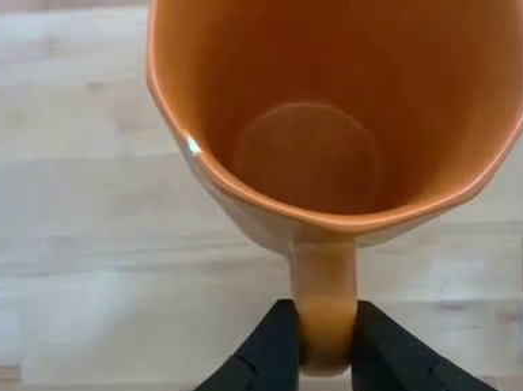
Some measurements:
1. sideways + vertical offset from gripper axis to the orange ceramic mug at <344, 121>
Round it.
0 in to the right / 2 in up.
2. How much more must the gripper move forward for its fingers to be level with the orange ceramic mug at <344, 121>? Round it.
2 in.
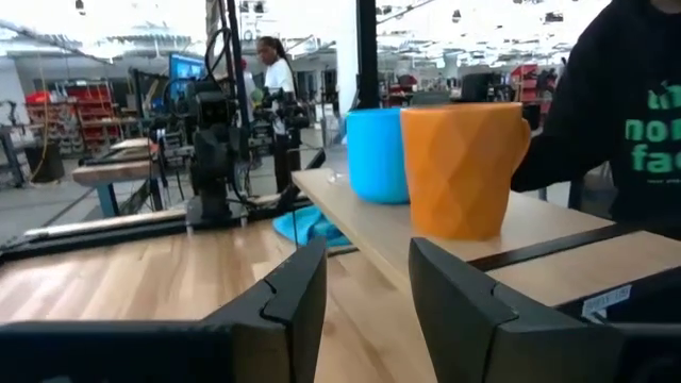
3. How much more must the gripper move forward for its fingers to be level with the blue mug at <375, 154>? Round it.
9 in.
